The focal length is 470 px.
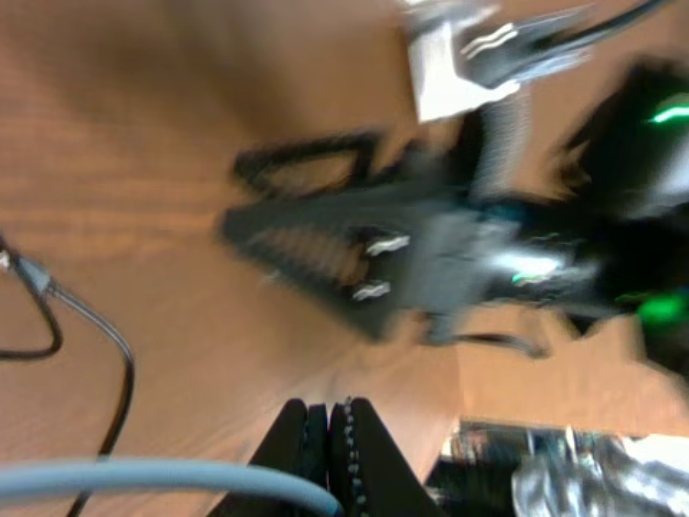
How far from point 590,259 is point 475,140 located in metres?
0.084

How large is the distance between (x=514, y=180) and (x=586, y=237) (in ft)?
2.150

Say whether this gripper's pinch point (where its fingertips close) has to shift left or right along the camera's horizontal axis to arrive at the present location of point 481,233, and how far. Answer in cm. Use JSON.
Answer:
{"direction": "right", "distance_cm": 5.6}

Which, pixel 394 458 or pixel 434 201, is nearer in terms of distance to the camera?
pixel 394 458

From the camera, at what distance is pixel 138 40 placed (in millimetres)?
334

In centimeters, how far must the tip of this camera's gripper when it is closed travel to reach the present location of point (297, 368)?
39.1

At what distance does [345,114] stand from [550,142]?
392 millimetres

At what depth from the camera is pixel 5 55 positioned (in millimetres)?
253

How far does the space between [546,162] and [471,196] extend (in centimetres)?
69.7

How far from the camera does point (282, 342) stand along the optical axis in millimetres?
455

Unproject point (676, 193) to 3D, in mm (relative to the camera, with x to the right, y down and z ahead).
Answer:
(139, -27, 198)

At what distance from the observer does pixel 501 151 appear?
0.612 feet

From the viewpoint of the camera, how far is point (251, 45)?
0.449 metres

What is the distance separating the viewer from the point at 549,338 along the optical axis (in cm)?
85.7

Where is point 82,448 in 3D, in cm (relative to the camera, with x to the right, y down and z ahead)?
(-15.9, 11.6, 27.6)

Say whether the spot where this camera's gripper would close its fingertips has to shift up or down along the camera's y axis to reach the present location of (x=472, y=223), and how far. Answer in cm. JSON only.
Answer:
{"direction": "up", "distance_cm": 4.7}

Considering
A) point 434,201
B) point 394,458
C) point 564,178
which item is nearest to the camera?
point 394,458

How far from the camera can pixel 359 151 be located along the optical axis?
240 millimetres

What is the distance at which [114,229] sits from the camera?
30.6cm

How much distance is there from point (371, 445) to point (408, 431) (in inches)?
26.99

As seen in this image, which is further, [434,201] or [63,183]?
[63,183]

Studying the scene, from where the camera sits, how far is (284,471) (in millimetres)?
65

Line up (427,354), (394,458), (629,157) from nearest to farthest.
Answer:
(394,458) → (629,157) → (427,354)

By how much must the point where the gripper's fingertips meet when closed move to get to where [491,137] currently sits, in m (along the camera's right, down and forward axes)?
(0.062, -0.081, 0.089)

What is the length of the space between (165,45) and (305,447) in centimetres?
36.8

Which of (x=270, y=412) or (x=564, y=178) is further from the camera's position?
(x=270, y=412)

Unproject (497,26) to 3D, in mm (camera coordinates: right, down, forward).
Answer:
(54, -83, 167)
